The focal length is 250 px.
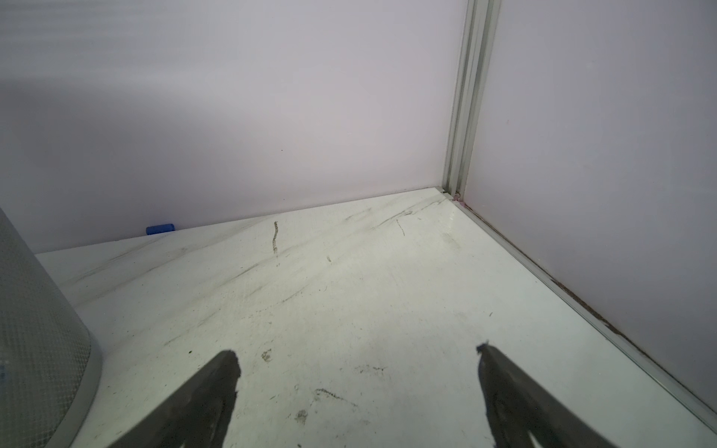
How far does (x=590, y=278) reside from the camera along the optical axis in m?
0.29

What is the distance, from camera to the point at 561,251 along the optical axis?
315mm

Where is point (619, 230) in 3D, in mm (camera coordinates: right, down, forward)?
(268, 13, 253)

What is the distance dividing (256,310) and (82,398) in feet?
0.41

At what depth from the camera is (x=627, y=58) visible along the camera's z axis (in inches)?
8.91

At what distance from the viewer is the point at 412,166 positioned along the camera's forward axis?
0.46 metres

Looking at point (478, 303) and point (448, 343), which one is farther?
point (478, 303)

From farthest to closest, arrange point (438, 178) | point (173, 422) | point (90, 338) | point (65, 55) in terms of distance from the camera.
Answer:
1. point (438, 178)
2. point (65, 55)
3. point (90, 338)
4. point (173, 422)

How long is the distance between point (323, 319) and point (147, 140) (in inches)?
12.93

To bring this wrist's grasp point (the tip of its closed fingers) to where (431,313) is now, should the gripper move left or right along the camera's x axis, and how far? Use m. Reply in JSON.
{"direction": "right", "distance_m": 0.074}

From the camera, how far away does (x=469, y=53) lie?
0.37 m

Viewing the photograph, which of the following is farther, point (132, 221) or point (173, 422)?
point (132, 221)

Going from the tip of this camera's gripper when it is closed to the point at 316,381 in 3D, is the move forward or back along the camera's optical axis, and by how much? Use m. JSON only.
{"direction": "forward", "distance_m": 0.100}

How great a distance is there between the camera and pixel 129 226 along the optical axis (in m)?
0.39

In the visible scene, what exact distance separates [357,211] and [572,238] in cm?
27.4

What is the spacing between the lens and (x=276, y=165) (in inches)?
15.72

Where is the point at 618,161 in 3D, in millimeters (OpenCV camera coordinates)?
(258, -51, 244)

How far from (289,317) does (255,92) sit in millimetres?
280

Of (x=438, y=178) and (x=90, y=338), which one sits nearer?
(x=90, y=338)

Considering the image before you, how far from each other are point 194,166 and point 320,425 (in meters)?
0.35

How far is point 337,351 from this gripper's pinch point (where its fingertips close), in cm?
13.1

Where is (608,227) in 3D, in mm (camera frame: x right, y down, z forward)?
(265, 10, 262)

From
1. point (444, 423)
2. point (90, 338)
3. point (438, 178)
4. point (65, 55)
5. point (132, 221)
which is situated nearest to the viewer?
point (444, 423)

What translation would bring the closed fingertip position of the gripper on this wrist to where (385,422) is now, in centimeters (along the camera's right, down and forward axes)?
(2.2, 8.1, 7.7)

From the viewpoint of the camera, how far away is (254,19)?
1.008 ft

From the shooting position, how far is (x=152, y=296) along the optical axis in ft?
0.89

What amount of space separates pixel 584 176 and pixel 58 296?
0.49 m
